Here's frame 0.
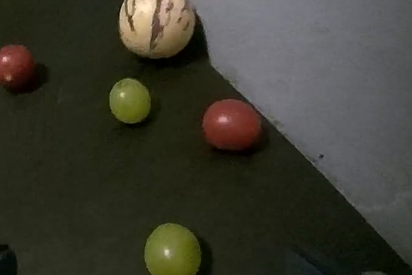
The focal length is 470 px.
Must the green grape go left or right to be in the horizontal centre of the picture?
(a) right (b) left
(a)
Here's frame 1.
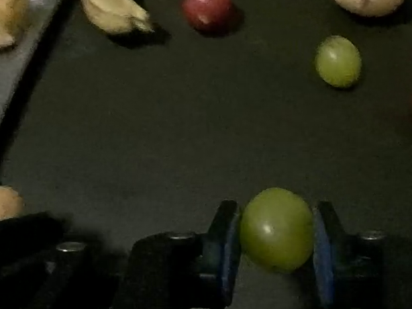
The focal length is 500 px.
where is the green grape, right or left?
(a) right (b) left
(a)
